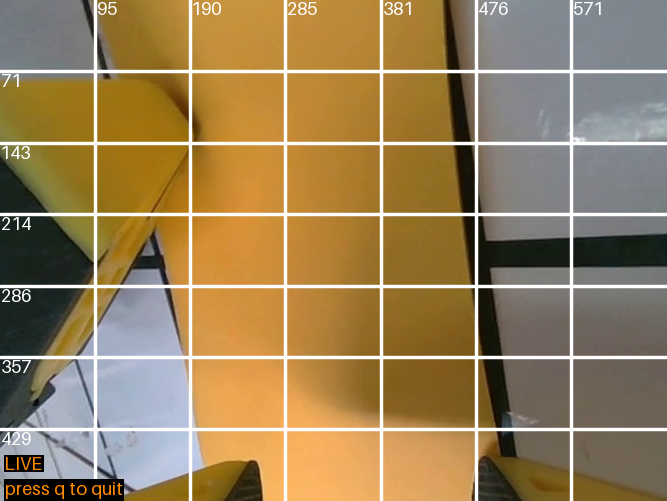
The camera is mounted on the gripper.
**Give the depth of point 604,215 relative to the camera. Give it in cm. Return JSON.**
{"estimate_cm": 6.6}

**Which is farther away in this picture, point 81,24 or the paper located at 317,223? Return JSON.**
{"estimate": "point 81,24"}

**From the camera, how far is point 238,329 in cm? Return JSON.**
{"estimate_cm": 13.2}

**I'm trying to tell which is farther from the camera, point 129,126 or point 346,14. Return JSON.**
{"estimate": "point 129,126"}

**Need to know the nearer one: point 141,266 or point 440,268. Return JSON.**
{"estimate": "point 440,268"}

